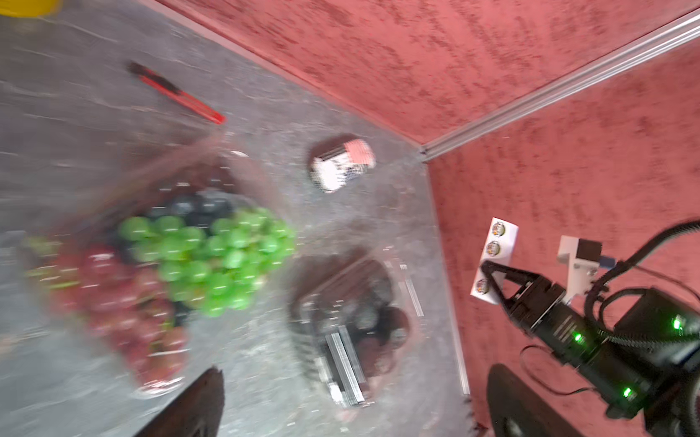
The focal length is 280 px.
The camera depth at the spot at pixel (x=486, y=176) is 0.761 meters.
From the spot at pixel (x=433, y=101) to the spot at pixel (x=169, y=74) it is 0.518 meters.
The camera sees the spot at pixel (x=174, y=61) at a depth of 0.352 meters.
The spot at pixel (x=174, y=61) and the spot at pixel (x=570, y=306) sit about 0.562 meters from each other.
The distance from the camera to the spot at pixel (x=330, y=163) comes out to 0.461 meters.
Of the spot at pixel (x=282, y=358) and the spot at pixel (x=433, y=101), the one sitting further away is the spot at pixel (x=433, y=101).
